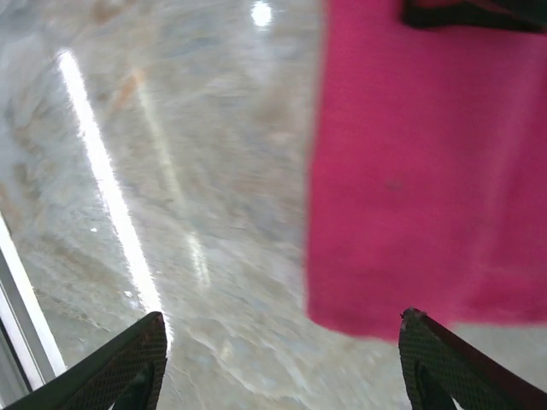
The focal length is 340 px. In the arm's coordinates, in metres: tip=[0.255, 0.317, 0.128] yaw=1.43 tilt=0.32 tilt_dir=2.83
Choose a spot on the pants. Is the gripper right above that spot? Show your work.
Pants: pixel (428, 188)
Where the gripper would land: (270, 235)
Gap right in the picture ~ 0.099 m
Gap up in the picture ~ 0.029 m
Picture right, in the arm's axes = (cos(yaw), sin(yaw)) = (cos(1.43), sin(1.43)) = (0.140, 0.990)
Picture up, in the arm's axes = (-sin(yaw), cos(yaw)) = (-0.990, 0.140)
Move = gap right * picture right + gap up * picture up = 0.099 * (0.140, 0.990) + 0.029 * (-0.990, 0.140) = (-0.015, 0.102) m
Target = tip + move = (0.255, 0.317) + (-0.015, 0.102) = (0.240, 0.419) m
Length of the move = sqrt((-0.015)**2 + 0.102**2) = 0.103 m
Lined up (within 0.02 m)? 0.103 >= 0.02, so no
